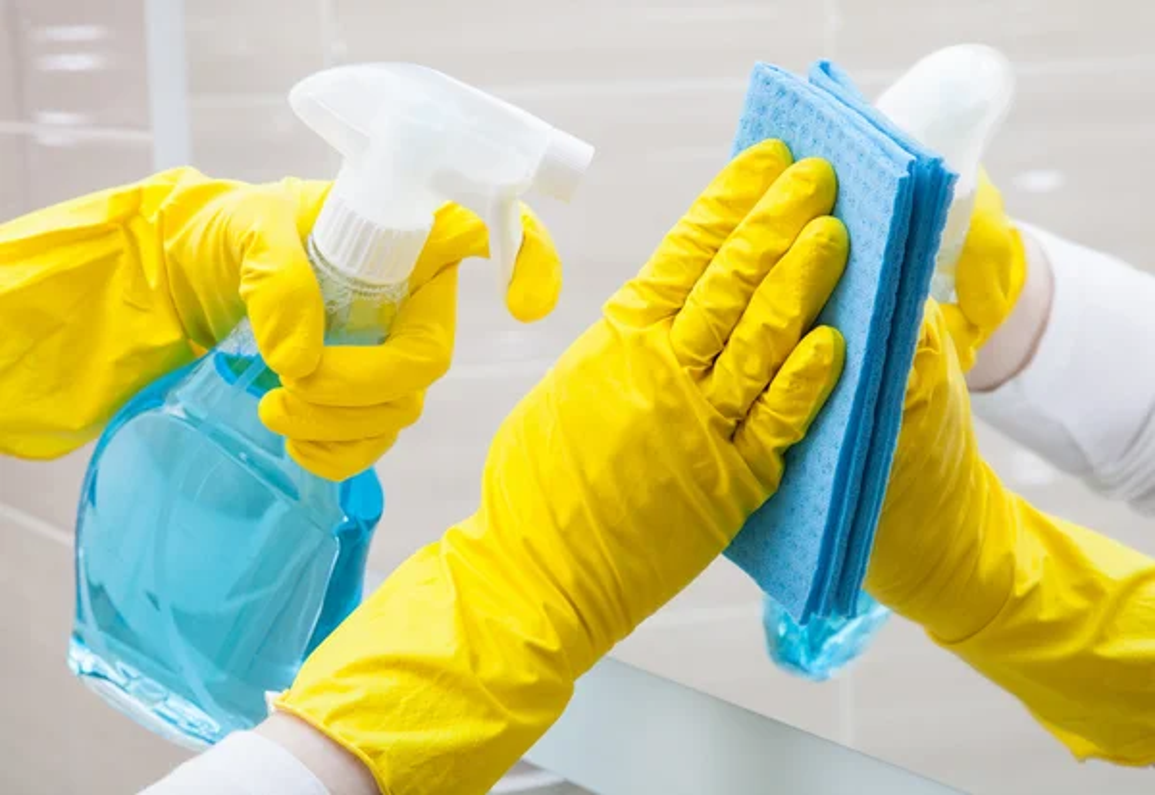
Question: Give me a length estimate for the spray bottle seen at x=226, y=480. [centimeters] Just the number.
Answer: 27.0

Question: The blue microfiber cloth seen at x=869, y=320 — how long is it, in centimeters? Just the number.
Answer: 16.7

Question: What distance separates the white spray nozzle seen at x=424, y=164 from the camera, in centimeters? Just the number.
Answer: 72.5

Question: Distance of the spray bottle seen at x=226, y=480 from the lens, in centimeters? Just the number.
Answer: 80.2

Question: Estimate the true distance between the blue microfiber cloth seen at x=869, y=320 and the spray bottle seen at x=226, y=480. [centimeters] Just the number.
Answer: 27.6

